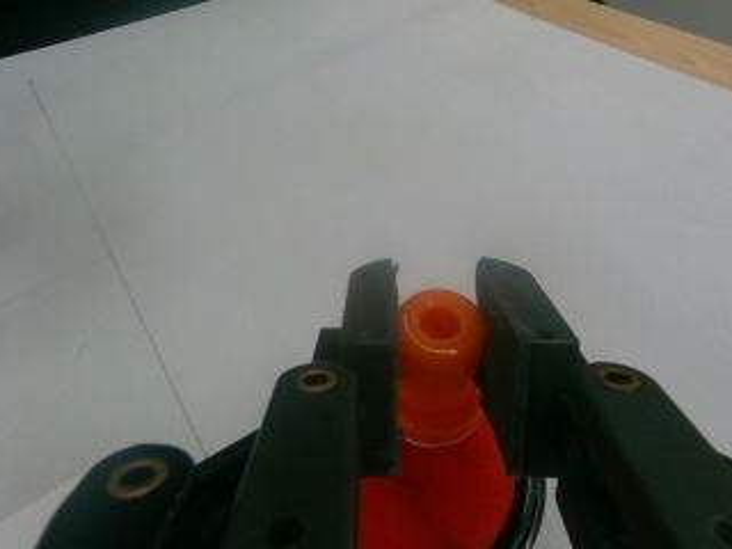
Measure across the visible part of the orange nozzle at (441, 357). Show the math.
True size ≈ 3.0 cm
Edges: (439, 445), (443, 292)
Apparent size = √((443 - 439)² + (445 - 292)²) = 153 px
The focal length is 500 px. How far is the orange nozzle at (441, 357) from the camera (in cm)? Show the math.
Depth = focal length · true size / apparent size = 500 · 3.0 / 153 = 9.8 cm
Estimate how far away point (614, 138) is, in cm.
23.7
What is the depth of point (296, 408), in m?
0.06
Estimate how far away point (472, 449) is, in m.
0.12
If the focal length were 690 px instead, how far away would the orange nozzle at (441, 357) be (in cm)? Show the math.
Depth = focal length · true size / apparent size = 690 · 3.0 / 153 = 13.5 cm
